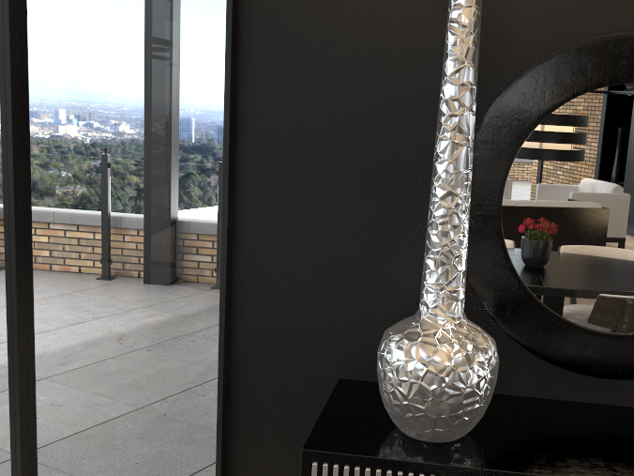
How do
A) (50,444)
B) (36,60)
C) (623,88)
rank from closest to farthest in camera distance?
1. (623,88)
2. (36,60)
3. (50,444)

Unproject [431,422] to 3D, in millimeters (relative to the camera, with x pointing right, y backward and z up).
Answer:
(309, -2195, -495)

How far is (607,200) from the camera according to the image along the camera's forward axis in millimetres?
2497

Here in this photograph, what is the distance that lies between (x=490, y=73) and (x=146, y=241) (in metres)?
1.25

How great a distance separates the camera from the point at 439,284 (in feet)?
7.30

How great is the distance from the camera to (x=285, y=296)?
2.76 metres

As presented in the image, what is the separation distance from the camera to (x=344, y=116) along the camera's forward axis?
263 cm

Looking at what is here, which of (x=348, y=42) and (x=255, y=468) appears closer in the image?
(x=348, y=42)

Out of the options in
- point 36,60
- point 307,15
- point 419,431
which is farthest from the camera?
point 36,60

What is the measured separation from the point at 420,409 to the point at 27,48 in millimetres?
1723

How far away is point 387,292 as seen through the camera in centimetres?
269

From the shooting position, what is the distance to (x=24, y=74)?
280cm

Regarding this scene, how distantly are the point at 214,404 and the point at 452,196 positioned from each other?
1.19 m

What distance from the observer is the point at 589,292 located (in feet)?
8.36

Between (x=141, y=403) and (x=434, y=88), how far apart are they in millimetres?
1464

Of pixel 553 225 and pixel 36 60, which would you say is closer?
pixel 553 225

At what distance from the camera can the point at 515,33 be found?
249cm

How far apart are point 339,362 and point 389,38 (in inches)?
41.7

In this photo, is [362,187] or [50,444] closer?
[362,187]

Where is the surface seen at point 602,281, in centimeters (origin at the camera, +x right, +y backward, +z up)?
(89, -253, -13)

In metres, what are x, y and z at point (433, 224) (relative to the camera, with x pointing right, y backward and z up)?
(0.32, -2.22, 0.04)

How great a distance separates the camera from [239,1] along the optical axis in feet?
8.66

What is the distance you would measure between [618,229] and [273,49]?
1214 mm
